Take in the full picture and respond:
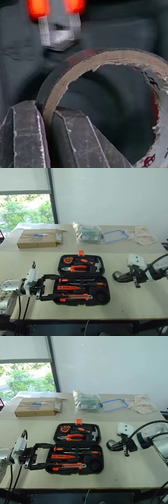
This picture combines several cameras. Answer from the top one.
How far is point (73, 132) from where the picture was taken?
7.7 centimetres

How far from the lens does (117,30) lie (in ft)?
0.601

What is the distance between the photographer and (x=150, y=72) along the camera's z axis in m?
0.111

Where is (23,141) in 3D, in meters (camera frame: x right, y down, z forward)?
(-0.013, 0.013, 0.070)

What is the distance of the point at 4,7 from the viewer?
180 mm

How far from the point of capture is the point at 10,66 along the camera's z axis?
0.559 ft

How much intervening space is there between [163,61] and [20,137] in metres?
0.055

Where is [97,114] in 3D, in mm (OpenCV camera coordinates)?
(6, 14, 154)

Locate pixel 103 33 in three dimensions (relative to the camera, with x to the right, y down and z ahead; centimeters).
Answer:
(1.0, -2.7, 18.2)

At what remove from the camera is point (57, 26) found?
175 millimetres

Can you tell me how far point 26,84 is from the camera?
16.8cm

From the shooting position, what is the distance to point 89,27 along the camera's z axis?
183 millimetres

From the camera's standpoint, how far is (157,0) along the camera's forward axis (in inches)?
7.31
